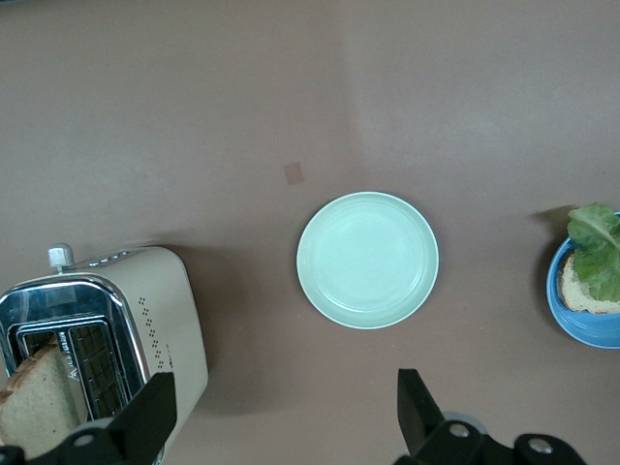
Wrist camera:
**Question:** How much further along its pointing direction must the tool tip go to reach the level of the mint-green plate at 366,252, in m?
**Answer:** In the pointing direction, the distance still to close between the jaws and the mint-green plate at 366,252 is 0.382 meters.

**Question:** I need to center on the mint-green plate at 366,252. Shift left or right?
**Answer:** Aligning the TCP with the mint-green plate at 366,252 requires a shift to the right.

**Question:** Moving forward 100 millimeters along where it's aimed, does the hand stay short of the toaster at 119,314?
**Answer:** Yep.

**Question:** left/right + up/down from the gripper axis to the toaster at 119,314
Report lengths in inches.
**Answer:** In the gripper's frame, pointing the fingers straight at the toaster at 119,314 calls for a shift of 7.6 inches left and 1.5 inches down.

